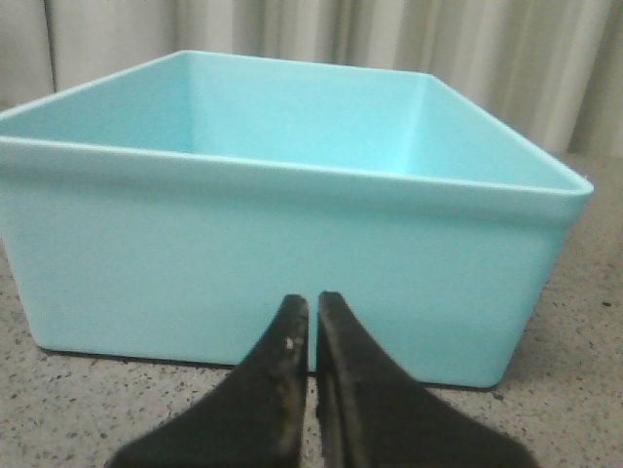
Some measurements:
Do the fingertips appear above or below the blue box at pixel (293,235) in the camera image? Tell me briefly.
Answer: The fingertips appear below the blue box at pixel (293,235) in the camera image.
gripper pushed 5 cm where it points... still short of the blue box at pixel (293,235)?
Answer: Yes
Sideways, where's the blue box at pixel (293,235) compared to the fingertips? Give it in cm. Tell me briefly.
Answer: 0.6 cm to the left, approximately.
